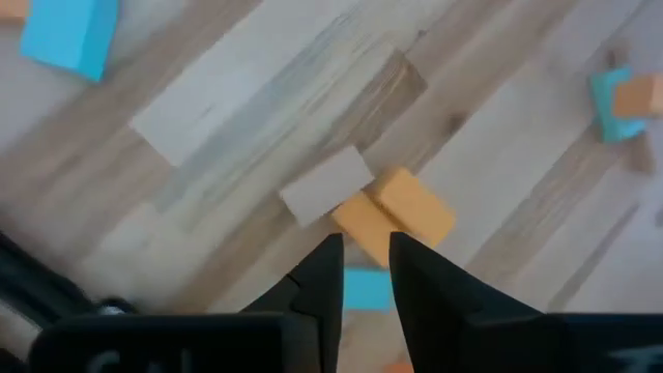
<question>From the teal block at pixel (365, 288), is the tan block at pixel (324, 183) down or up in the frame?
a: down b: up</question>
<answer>b</answer>
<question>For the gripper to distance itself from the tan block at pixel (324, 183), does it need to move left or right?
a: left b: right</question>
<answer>b</answer>
